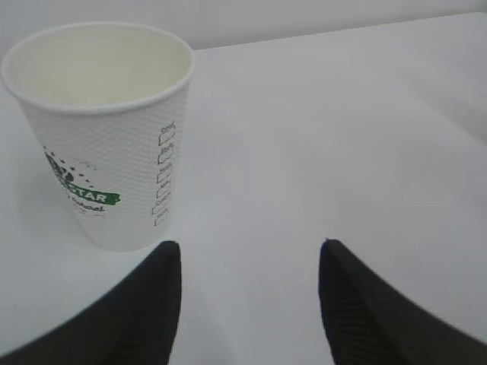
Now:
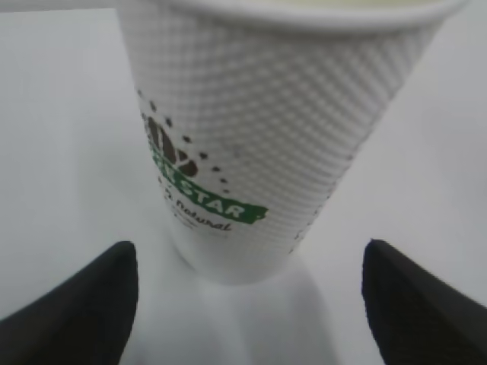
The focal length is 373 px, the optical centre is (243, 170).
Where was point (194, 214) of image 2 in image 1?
[82, 204]
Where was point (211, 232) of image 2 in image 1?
[95, 213]
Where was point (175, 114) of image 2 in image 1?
[53, 149]
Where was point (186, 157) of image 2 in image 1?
[65, 171]
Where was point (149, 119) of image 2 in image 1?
[45, 153]
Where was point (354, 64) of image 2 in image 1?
[122, 122]
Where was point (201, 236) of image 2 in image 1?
[91, 218]
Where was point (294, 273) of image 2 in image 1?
[165, 240]
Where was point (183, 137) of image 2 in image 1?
[61, 160]
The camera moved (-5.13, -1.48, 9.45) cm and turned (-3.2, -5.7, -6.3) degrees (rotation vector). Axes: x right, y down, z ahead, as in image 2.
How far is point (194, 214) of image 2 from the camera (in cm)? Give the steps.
Same point in image 1: (82, 204)
Lens distortion: small
Corrected for the turn = (82, 204) rotated by (3.2, 5.7, 6.3) degrees = (123, 167)
Parallax in x = 123 - 194 = -71 px
Pixels from centre = 123 - 243 = -120 px
Depth = (focal length × move right - pixels from centre × move ahead) / parallax = (373 × (-5.13) - (-120) × 9.45) / (-71) = (-1913.49 - (-1134)) / (-71) = -779.49 / (-71) = 11.0 cm
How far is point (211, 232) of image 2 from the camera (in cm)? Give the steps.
Same point in image 1: (95, 213)
Lens distortion: small
Corrected for the turn = (95, 213) rotated by (3.2, 5.7, 6.3) degrees = (134, 177)
Parallax in x = 134 - 211 = -77 px
Pixels from centre = 134 - 243 = -109 px
Depth = (focal length × move right - pixels from centre × move ahead) / parallax = (373 × (-5.13) - (-109) × 9.45) / (-77) = (-1913.49 - (-1030.05)) / (-77) = -883.44 / (-77) = 11.5 cm
